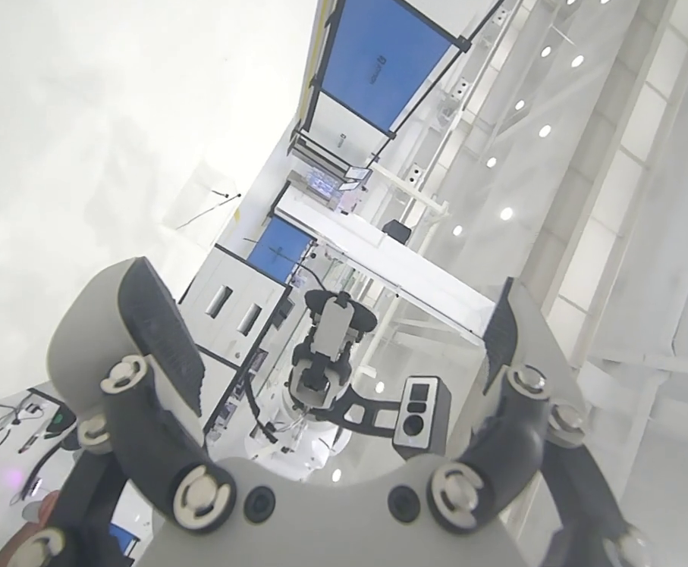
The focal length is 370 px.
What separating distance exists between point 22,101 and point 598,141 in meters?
6.077

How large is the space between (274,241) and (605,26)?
18.945 feet

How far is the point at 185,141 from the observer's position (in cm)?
33.5

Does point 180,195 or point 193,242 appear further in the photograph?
point 193,242

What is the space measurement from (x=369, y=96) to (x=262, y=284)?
238.1cm

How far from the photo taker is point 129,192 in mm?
293

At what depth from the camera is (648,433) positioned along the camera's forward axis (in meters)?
3.638

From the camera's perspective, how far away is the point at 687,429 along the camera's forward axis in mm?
3380

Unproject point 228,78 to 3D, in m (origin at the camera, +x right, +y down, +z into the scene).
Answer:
(-0.123, -0.219, 0.344)

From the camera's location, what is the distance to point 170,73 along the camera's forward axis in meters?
0.249

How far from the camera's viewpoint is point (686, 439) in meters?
3.372

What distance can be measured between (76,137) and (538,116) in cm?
652.1

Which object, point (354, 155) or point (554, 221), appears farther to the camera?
point (554, 221)

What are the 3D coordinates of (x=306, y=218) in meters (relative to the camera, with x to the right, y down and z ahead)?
(-0.518, -0.891, 4.569)

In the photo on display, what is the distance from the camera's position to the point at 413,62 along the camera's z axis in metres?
2.406

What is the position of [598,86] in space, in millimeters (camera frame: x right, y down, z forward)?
(3480, -2709, 4566)

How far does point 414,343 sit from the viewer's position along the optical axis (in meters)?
5.729

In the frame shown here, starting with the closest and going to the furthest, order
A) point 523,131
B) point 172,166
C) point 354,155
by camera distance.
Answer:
1. point 172,166
2. point 354,155
3. point 523,131

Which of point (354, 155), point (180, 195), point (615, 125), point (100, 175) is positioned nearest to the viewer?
point (100, 175)

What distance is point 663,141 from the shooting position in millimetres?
4183

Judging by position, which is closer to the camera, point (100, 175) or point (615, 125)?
point (100, 175)

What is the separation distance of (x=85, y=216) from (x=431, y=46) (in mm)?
2659

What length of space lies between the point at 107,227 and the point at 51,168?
0.338 feet
